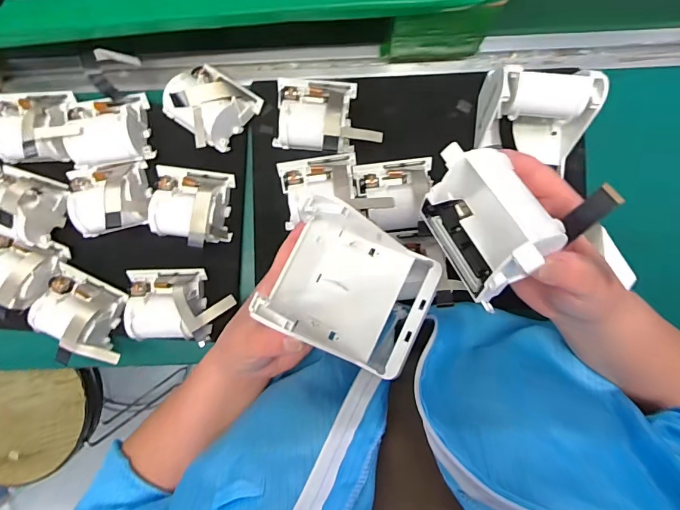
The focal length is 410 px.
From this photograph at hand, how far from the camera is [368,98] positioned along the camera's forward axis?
43.2 centimetres

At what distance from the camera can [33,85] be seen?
474 millimetres

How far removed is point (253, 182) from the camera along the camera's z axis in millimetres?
447

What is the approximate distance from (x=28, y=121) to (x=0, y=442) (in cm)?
68.2

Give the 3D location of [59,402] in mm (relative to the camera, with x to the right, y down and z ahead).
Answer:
(-512, 269, 751)

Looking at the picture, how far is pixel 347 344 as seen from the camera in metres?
0.299

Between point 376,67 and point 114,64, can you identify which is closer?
point 114,64

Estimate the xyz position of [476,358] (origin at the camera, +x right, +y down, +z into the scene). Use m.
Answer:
(0.111, 0.084, 0.333)

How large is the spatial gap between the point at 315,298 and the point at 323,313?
1.3 centimetres

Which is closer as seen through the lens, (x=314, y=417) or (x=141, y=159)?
(x=314, y=417)

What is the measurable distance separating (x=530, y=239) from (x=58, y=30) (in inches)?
16.72

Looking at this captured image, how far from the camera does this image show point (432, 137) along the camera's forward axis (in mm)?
443

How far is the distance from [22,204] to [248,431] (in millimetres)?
307

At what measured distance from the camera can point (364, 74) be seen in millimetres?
447

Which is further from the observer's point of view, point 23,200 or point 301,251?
point 23,200

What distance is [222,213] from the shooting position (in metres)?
0.430

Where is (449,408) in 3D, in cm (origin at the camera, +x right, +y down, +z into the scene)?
(7.5, 10.6, 28.4)

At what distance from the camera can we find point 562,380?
1.070 feet

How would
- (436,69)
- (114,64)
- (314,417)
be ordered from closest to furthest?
(314,417) < (114,64) < (436,69)

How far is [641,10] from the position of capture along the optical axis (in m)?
1.101

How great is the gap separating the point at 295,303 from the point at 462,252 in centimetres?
13.1

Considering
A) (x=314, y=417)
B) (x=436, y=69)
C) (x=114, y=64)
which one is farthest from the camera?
(x=436, y=69)

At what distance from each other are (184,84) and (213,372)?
0.883 ft
